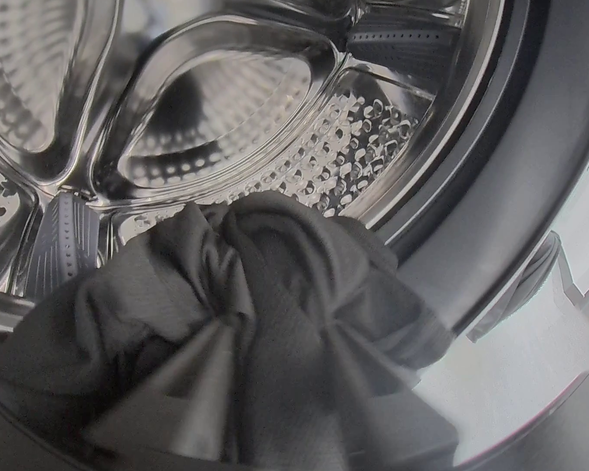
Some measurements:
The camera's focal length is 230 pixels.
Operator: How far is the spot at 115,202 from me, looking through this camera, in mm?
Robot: Approximately 232 millimeters
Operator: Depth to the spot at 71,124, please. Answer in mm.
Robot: Approximately 143 millimeters
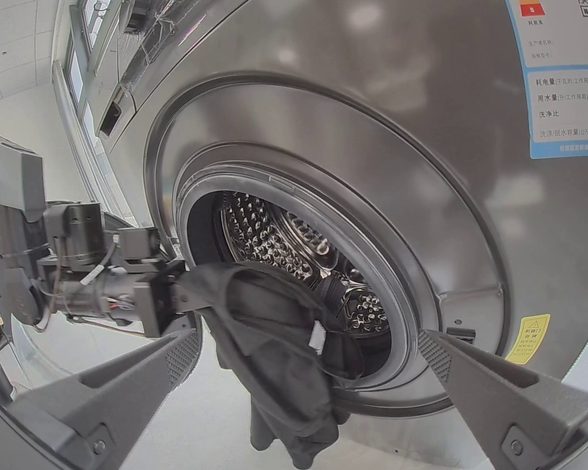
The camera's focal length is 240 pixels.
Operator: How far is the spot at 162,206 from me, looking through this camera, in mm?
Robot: Approximately 305 millimeters
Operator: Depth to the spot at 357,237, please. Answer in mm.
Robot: Approximately 149 millimeters
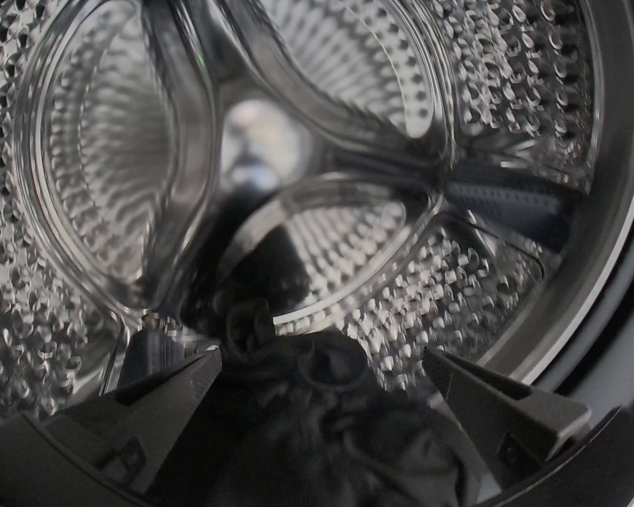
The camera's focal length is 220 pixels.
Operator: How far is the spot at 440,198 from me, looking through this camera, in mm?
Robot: Approximately 274 millimeters
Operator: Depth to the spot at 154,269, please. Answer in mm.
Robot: Approximately 190 millimeters
